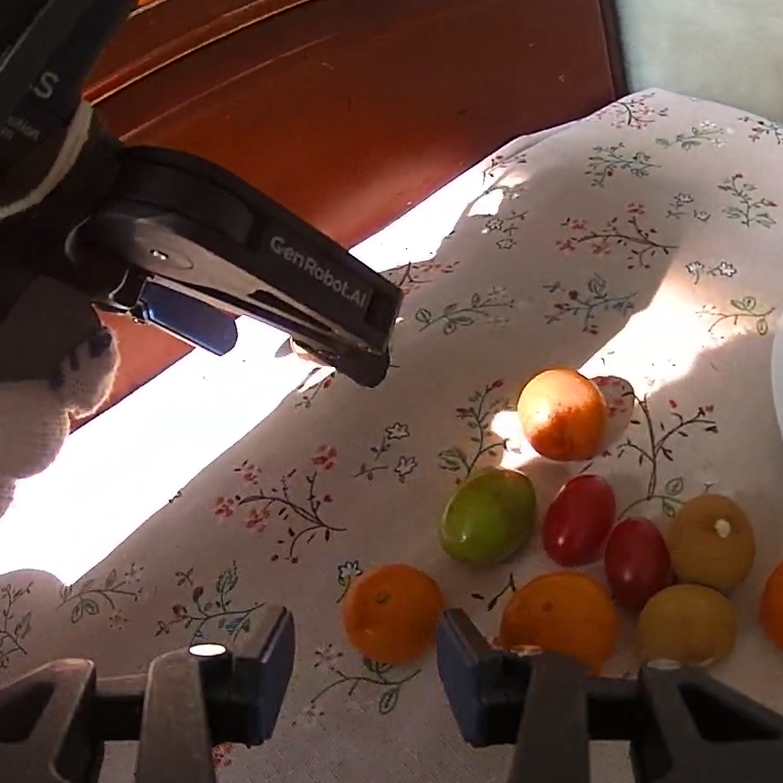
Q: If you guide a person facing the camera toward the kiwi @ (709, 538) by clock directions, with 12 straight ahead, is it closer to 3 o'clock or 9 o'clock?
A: 9 o'clock
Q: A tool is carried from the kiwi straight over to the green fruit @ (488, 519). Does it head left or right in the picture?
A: left
